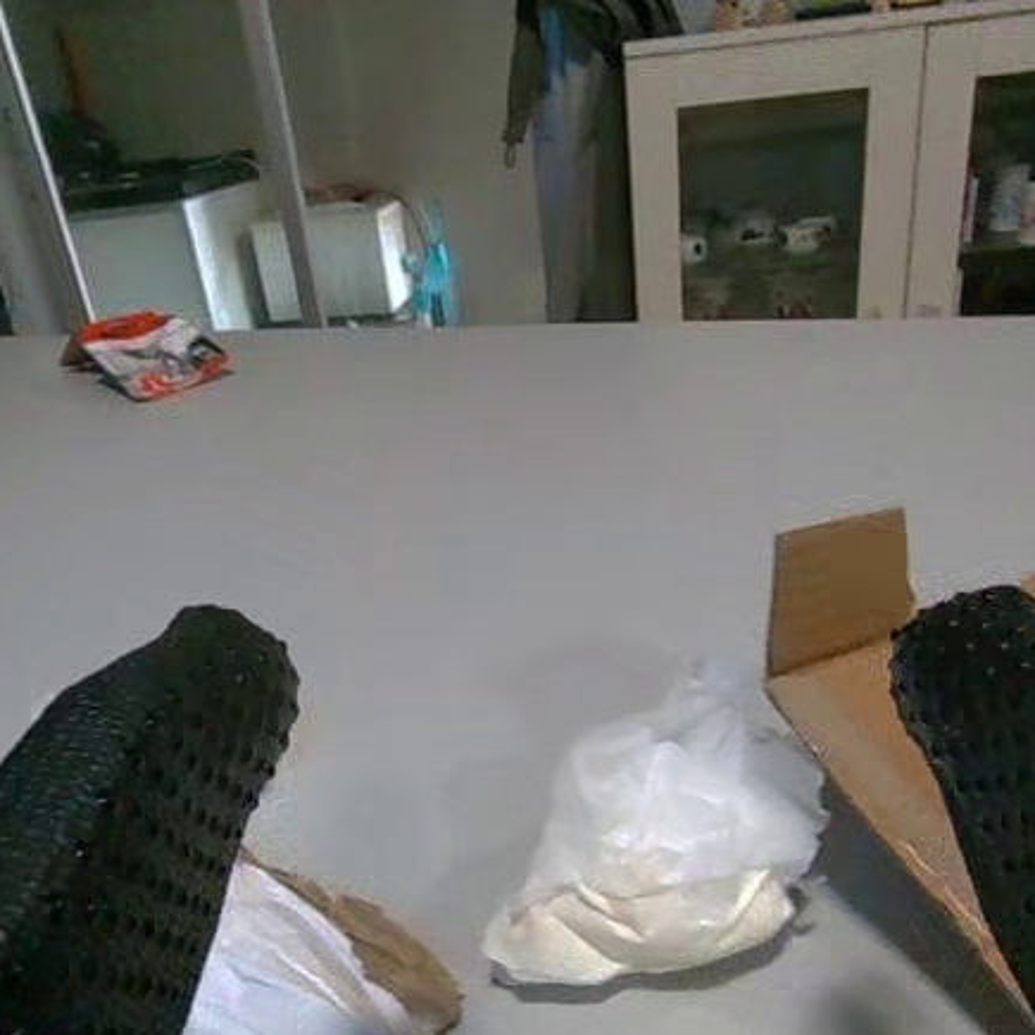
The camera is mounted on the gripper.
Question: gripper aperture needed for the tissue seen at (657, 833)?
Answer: 4.7cm.

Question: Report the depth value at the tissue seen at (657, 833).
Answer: 16.9cm.

